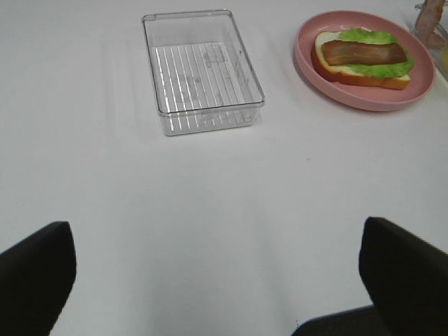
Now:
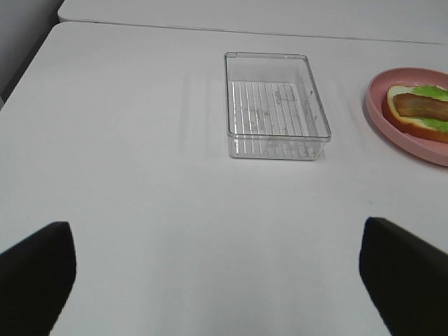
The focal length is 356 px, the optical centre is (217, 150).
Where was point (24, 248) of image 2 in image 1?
on the gripper
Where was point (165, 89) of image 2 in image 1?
[81, 66]
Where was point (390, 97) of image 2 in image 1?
[318, 46]
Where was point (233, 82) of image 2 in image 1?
[157, 48]
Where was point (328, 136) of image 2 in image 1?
[262, 100]
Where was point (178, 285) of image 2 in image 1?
[131, 286]
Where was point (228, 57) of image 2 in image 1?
[146, 21]
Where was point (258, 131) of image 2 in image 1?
[191, 103]
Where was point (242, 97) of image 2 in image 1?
[169, 65]
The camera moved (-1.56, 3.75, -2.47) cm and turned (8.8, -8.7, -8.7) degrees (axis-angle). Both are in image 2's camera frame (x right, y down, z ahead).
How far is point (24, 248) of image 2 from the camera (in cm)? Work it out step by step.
In image 1: it moves with the camera, so can't triangulate
Depth ≈ 9.6 cm
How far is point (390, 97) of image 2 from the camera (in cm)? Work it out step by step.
In image 1: (318, 46)
Lens distortion: small
With the camera's turn undone = (318, 46) rotated by (-8.8, 8.7, 8.7) degrees = (387, 120)
Disparity in y = 120 − 97 = 23 px
Pixels from centre = 120 − 150 = -30 px
Depth = (focal length × move down − pixels from centre × move ahead) ÷ disparity = (356 × 3.75 − (-30) × (-2.47)) ÷ 23 = (1335 − 74.1) ÷ 23 = 1260.9 ÷ 23 = 54.8 cm
